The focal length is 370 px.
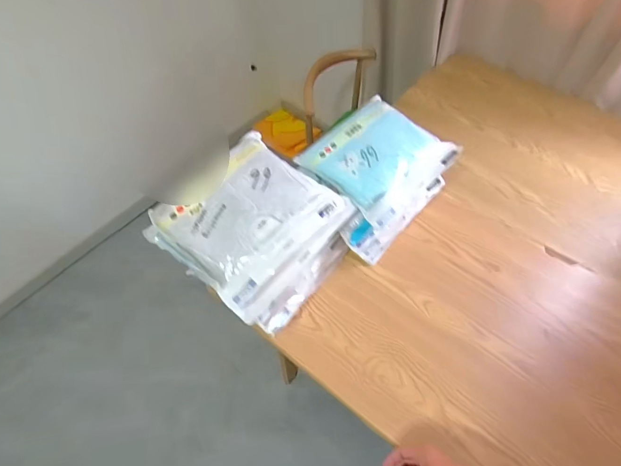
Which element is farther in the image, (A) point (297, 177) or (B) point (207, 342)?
(B) point (207, 342)

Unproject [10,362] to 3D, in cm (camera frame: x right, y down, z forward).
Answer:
(-124.4, 54.6, 163.0)

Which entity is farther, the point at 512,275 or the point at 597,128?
the point at 597,128

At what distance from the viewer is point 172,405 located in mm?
1565

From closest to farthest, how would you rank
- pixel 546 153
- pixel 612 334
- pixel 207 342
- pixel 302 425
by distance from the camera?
pixel 612 334
pixel 546 153
pixel 302 425
pixel 207 342

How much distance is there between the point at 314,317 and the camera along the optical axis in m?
0.82

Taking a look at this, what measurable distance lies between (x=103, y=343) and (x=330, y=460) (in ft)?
3.50

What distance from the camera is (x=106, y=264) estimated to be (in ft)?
5.59

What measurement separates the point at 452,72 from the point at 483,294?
32.79 inches

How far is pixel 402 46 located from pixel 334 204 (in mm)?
1003

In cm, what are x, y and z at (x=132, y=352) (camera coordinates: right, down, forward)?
(-75.6, 51.7, 163.8)

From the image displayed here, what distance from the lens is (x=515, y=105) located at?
1157 millimetres

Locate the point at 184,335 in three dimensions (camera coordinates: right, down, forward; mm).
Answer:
(-537, 448, 1636)

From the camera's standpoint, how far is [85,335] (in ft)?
5.41

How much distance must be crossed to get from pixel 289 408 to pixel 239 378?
246mm

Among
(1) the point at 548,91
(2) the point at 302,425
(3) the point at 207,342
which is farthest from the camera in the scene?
(3) the point at 207,342

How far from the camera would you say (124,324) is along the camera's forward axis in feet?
5.42

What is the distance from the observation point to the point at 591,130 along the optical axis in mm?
1084

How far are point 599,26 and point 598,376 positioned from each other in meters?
0.92

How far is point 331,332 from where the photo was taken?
2.628ft

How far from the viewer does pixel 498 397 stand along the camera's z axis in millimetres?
698

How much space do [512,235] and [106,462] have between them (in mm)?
1672

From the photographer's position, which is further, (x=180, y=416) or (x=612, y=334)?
(x=180, y=416)
